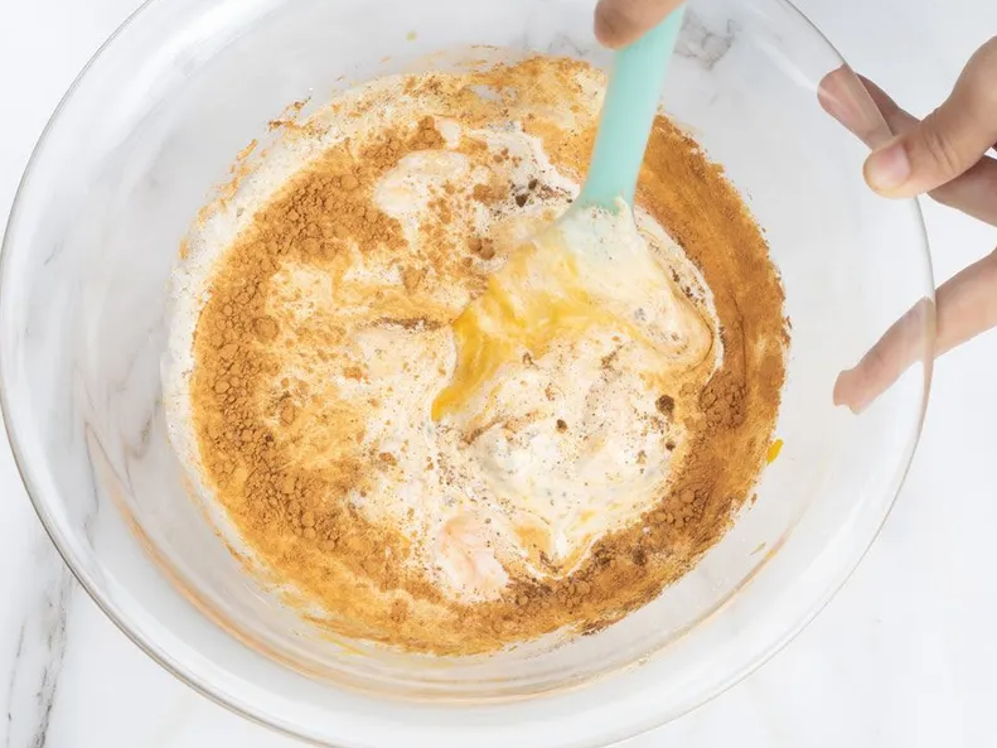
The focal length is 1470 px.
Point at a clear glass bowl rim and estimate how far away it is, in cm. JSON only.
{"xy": [47, 515], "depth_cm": 42.2}
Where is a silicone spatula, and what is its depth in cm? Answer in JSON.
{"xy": [632, 96], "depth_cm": 42.0}
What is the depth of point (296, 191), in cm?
50.0
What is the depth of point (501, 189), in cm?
50.5
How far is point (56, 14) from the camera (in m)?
0.507
